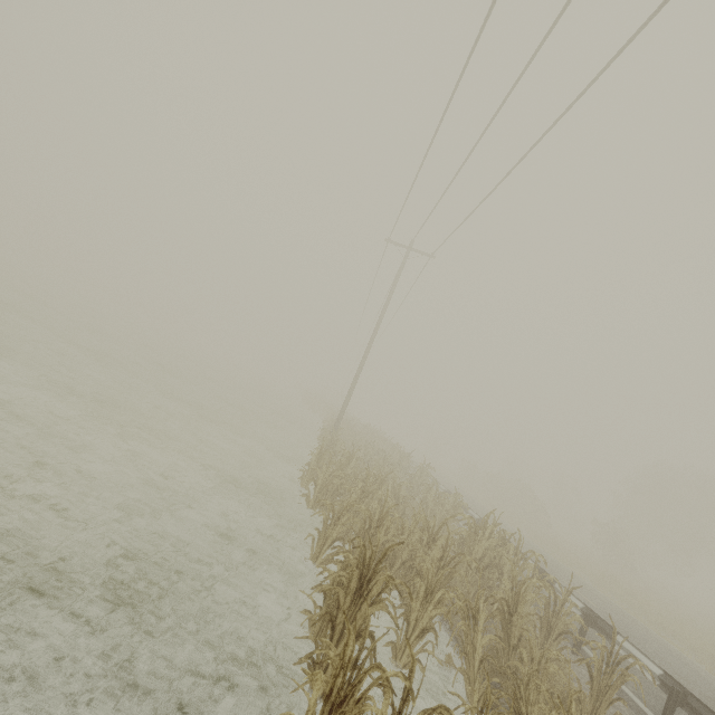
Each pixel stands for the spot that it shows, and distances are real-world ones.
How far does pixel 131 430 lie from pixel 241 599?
6316 mm

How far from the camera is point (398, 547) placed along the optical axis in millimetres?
6930

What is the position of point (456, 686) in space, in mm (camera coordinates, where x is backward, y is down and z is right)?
(-5465, 5029, 1511)

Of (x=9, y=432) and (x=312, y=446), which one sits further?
(x=312, y=446)

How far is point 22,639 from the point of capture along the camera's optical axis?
3318 millimetres

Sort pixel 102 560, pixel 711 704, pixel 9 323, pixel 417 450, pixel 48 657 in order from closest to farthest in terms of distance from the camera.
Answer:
1. pixel 48 657
2. pixel 102 560
3. pixel 711 704
4. pixel 9 323
5. pixel 417 450

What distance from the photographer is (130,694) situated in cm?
329

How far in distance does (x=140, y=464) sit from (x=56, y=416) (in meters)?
2.40

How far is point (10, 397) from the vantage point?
8.09 meters

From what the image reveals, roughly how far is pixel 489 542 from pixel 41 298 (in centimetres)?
3281

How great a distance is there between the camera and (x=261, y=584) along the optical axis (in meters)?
5.77

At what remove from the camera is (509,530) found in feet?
68.4

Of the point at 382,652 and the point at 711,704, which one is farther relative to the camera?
the point at 711,704

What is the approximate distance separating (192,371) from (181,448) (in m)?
17.6

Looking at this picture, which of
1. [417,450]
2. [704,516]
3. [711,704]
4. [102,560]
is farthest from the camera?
[417,450]

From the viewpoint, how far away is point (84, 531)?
16.6 feet

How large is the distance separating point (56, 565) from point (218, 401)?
615 inches

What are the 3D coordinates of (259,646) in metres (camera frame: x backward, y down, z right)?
(-4.54, 3.67, -1.24)

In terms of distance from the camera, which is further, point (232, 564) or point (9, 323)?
point (9, 323)

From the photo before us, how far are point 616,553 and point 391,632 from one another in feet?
109

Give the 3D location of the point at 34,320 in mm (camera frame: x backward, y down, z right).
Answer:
(-17672, -1850, -15988)

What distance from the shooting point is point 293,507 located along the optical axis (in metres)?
9.66

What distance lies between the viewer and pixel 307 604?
5828mm
